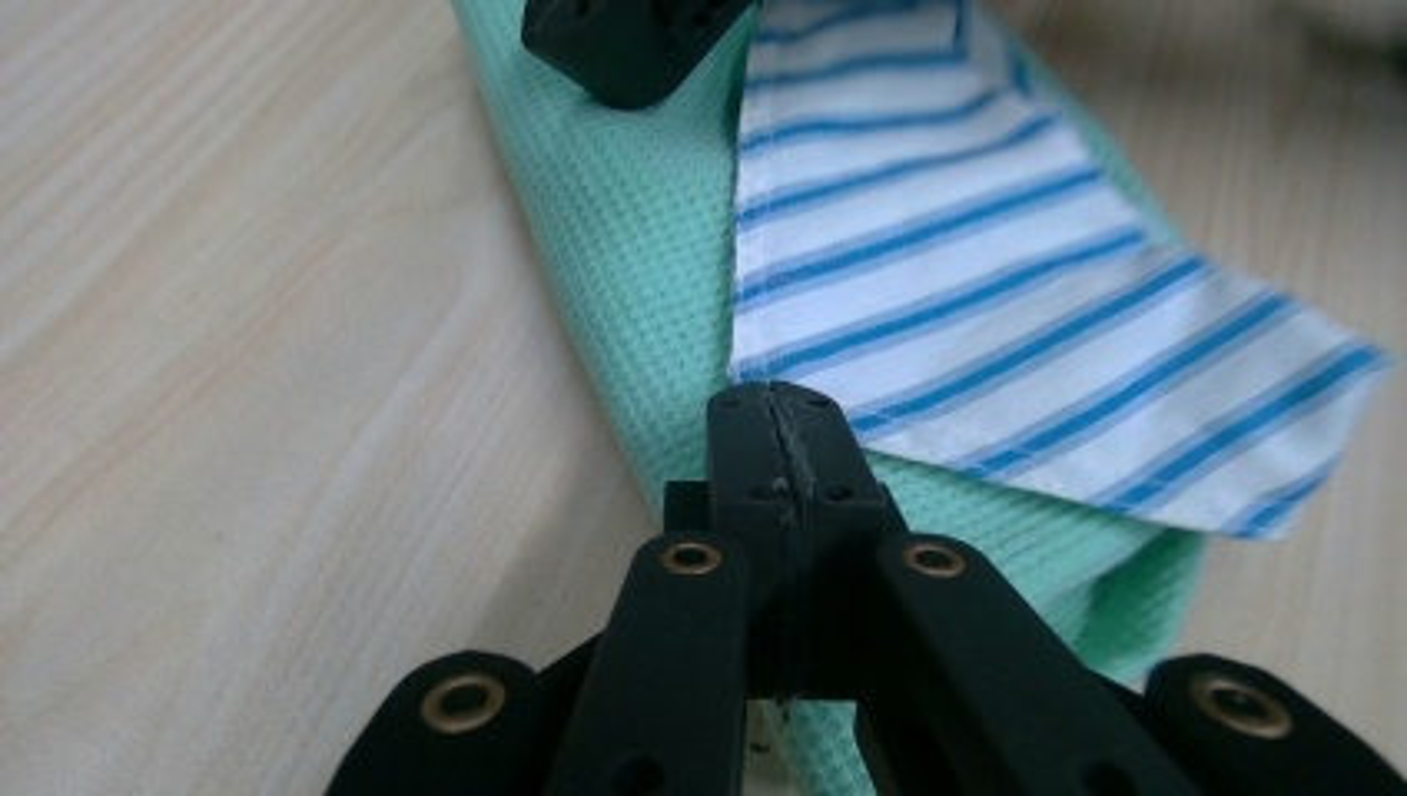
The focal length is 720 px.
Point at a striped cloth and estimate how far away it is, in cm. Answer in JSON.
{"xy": [1036, 349], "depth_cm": 13.4}
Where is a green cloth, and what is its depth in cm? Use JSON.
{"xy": [622, 174], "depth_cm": 12.4}
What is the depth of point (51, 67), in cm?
15.0
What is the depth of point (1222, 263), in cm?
17.3
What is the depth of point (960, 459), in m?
0.111
